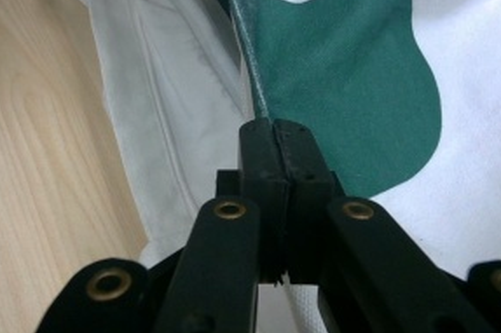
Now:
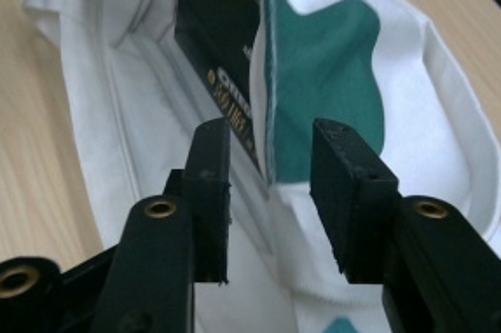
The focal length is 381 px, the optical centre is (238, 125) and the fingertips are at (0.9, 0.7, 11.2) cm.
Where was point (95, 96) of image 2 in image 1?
[126, 55]
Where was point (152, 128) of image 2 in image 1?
[190, 89]
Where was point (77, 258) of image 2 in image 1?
[115, 235]
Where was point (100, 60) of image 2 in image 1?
[129, 13]
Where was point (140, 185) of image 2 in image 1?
[179, 155]
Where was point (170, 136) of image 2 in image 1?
[210, 98]
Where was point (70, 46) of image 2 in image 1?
out of view
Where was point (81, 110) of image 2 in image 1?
[111, 71]
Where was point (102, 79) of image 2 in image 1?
[132, 34]
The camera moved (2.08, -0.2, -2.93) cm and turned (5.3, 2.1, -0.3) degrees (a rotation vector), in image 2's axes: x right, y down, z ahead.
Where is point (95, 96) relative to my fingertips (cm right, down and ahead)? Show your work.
In image 1: (126, 55)
Lens distortion: small
Corrected for the turn = (126, 55) rotated by (-5.3, -2.1, 0.3) degrees = (112, 90)
Parallax in x = 112 − 95 = 17 px
Pixels from centre = 112 − 238 = -126 px
Depth = (focal length × move right − pixels from centre × move ahead) / parallax = (381 × 2.08 − (-126) × (-2.93)) / 17 = (792.48 − 369.18) / 17 = 423.3 / 17 = 24.9 cm
Right of the camera = (x − centre x) × depth / focal length = (95 − 238) × 24.9 / 381 = -9.3 cm
Down from the camera = (y − centre y) × depth / focal length = (96 − 125) × 24.9 / 381 = -1.9 cm
Offset = (right, down, depth) − fingertips = (-9.3, -1.9, 24.9) − (0.9, 0.7, 11.2) = (-10.2, -2.6, 13.7) cm
If I closed now, would that point be between the fingertips? no
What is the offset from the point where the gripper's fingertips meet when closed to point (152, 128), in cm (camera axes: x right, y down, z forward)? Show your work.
In image 1: (190, 89)
Lens distortion: small
Corrected for the turn = (190, 89) rotated by (-5.3, -2.1, 0.3) degrees = (176, 124)
Parallax in x = 176 − 152 = 24 px
Pixels from centre = 176 − 238 = -62 px
Depth = (focal length × move right − pixels from centre × move ahead) / parallax = (381 × 2.08 − (-62) × (-2.93)) / 24 = (792.48 − 181.66) / 24 = 610.82 / 24 = 25.5 cm
Right of the camera = (x − centre x) × depth / focal length = (152 − 238) × 25.5 / 381 = -5.8 cm
Down from the camera = (y − centre y) × depth / focal length = (128 − 125) × 25.5 / 381 = 0.2 cm
Offset = (right, down, depth) − fingertips = (-5.8, 0.2, 25.5) − (0.9, 0.7, 11.2) = (-6.7, -0.5, 14.3) cm
If I closed now, would that point be between the fingertips? no
